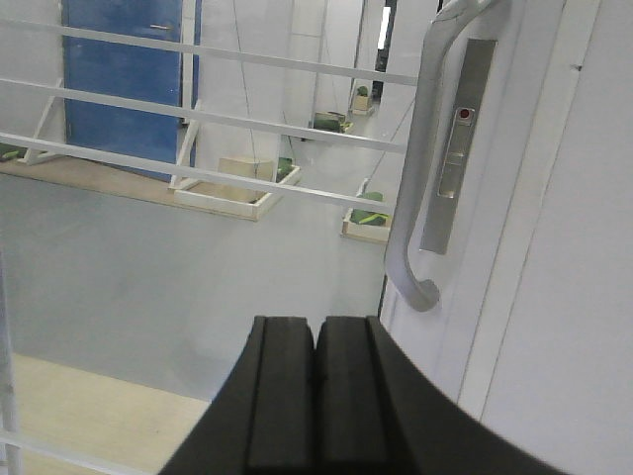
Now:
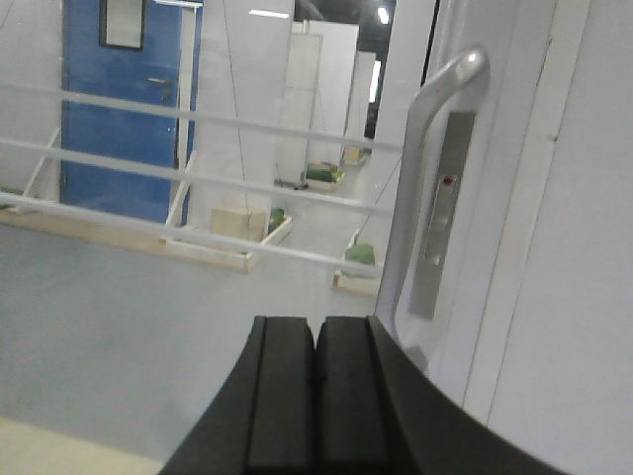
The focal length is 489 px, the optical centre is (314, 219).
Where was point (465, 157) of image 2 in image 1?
[483, 88]
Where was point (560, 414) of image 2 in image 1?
[573, 350]
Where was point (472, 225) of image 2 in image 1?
[488, 160]
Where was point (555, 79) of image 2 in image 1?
[581, 1]
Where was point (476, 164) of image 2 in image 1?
[494, 96]
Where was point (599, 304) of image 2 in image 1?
[618, 239]
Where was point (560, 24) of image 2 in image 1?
out of view
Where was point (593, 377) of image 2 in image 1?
[608, 313]
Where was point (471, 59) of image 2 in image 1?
out of view
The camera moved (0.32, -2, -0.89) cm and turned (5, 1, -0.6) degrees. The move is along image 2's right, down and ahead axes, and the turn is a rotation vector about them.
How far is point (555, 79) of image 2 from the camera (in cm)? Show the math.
Match in image 1: (581, 1)
Lens distortion: small
Without the rotation = (581, 1) rotated by (-5, -1, 0.6) degrees = (563, 55)
Shift in y = 55 − 79 = -24 px
Pixels from centre = 55 − 219 = -164 px
Depth = (focal length × move down − pixels from centre × move ahead) ÷ shift = (489 × (-2) − (-164) × (-0.89)) ÷ (-24) = (-978 − 145.96) ÷ (-24) = -1123.96 ÷ (-24) = 46.8 cm
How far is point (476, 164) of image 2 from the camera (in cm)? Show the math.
Match in image 1: (494, 96)
Lens distortion: small
Without the rotation = (494, 96) rotated by (-5, -1, 0.6) degrees = (482, 143)
Shift in y = 143 − 164 = -21 px
Pixels from centre = 143 − 219 = -76 px
Depth = (focal length × move down − pixels from centre × move ahead) ÷ shift = (489 × (-2) − (-76) × (-0.89)) ÷ (-21) = (-978 − 67.64) ÷ (-21) = -1045.64 ÷ (-21) = 49.8 cm
